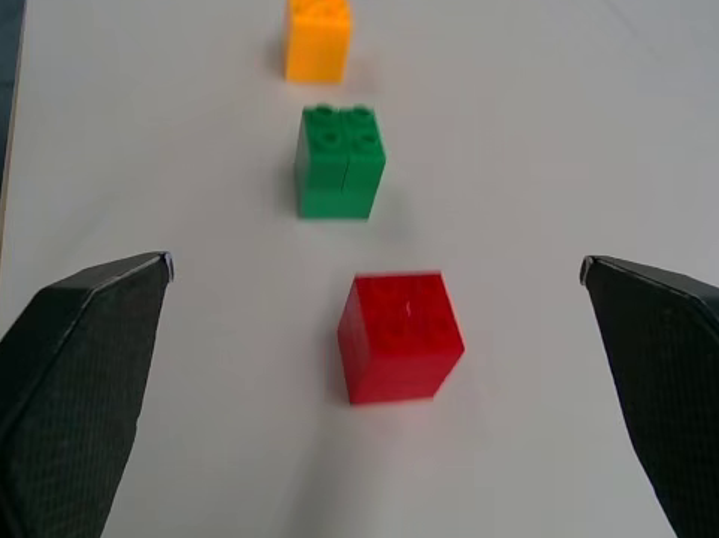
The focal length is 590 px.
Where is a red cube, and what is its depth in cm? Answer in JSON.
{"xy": [398, 335], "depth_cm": 18.4}
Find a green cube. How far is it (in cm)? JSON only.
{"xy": [341, 159], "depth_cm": 22.9}
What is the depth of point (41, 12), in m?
0.309
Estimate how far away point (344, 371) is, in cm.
21.2
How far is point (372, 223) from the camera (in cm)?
25.8
